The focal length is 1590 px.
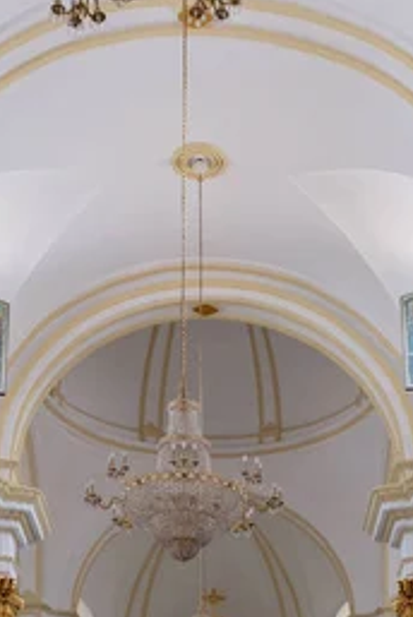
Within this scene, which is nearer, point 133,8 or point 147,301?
point 133,8

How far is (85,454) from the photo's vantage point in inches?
988

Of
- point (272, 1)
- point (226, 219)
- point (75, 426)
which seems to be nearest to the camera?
point (272, 1)

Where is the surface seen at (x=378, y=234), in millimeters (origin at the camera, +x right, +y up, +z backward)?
(1853, 803, -17199)

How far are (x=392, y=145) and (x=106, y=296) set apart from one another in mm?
5252

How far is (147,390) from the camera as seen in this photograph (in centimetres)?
2576

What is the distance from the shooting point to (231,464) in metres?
26.3

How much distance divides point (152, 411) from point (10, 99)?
11825mm

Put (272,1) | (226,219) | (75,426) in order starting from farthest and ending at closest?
(75,426) > (226,219) > (272,1)

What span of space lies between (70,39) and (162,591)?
16.1m

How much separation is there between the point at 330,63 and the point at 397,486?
5.88 m

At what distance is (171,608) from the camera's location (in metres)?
28.7

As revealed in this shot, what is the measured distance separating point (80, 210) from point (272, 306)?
132 inches

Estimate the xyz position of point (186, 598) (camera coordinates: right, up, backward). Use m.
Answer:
(-0.37, -5.25, -28.77)

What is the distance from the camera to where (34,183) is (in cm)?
1650

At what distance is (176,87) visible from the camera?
15313mm

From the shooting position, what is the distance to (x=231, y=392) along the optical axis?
26.2 m

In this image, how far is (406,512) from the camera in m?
18.3

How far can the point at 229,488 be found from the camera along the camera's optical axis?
593 inches

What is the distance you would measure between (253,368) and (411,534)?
7.78 meters

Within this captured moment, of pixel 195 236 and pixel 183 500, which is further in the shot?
pixel 195 236

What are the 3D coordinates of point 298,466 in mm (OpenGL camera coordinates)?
(1510, -2588, -25988)

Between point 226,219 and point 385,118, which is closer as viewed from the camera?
point 385,118
